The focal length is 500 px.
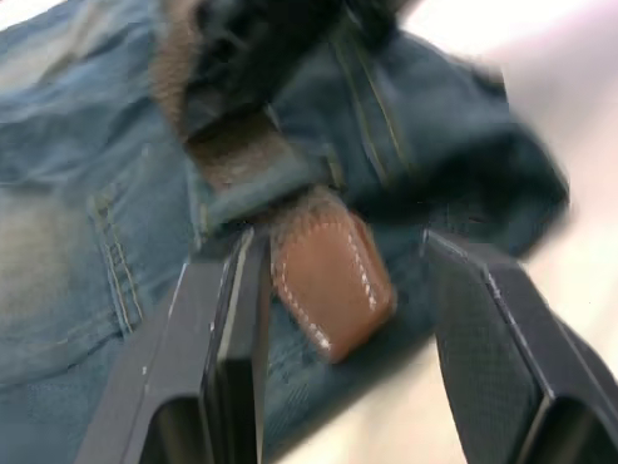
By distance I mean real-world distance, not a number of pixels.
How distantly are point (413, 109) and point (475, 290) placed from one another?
109 millimetres

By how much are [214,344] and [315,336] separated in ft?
0.271

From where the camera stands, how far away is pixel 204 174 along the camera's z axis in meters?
0.168

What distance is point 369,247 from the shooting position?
0.141m

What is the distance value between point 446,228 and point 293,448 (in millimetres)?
82

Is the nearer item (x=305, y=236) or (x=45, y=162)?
(x=305, y=236)

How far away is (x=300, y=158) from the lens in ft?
0.512

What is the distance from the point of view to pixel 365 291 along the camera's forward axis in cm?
13.8

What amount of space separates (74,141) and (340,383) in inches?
8.86

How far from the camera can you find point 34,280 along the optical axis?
22.4cm

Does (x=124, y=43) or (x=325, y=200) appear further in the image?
(x=124, y=43)

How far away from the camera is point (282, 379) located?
0.477 ft

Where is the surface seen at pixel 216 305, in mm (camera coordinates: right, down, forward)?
(-13, 10, 67)

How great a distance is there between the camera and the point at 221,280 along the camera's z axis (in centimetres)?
7.2

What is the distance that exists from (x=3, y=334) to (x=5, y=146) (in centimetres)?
13.8

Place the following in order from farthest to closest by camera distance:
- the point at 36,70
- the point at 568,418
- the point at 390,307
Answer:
1. the point at 36,70
2. the point at 390,307
3. the point at 568,418

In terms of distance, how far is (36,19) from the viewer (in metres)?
0.497

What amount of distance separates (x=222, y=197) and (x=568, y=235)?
0.108m

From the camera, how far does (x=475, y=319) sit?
0.073 m

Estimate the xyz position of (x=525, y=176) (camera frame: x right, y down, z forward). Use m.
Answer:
(0.068, -0.017, 0.153)

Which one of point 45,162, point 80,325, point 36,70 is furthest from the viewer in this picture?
point 36,70

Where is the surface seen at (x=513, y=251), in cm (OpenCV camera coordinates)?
(6.1, 0.6, 14.7)

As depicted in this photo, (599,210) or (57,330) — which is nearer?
(599,210)
